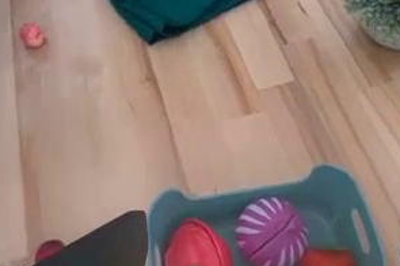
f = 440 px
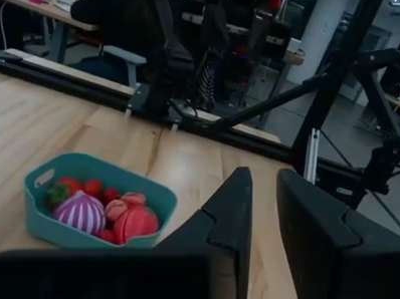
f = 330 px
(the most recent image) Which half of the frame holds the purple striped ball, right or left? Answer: left
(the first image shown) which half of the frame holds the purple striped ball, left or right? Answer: right
